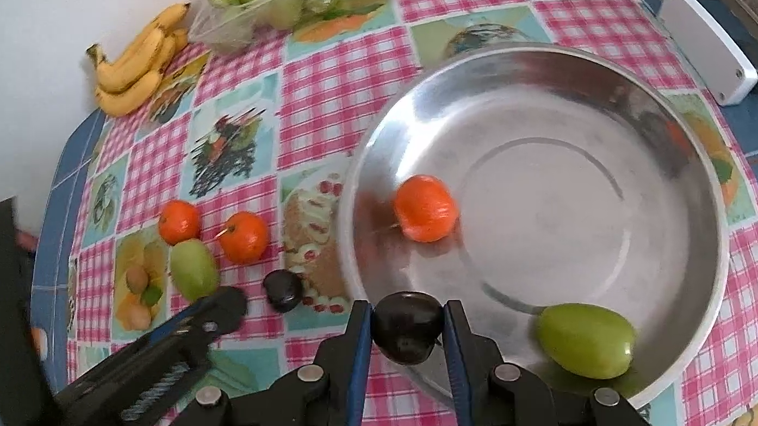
**If this photo were flipped upside down, would the orange at (424, 208) appear above the green fruit at (590, 340)?**
no

**If this photo were flipped horizontally, which side of the green fruit at (590, 340) would the orange at (424, 208) appear on, right or left?**
right

**Which side of the orange at (424, 208), left or right as the camera sees it, would you poke so that it slides closer to the green fruit at (590, 340)?**
left

**Which vertical edge of the frame is not the closest one to the steel bowl at (588, 193), left or right?**
left

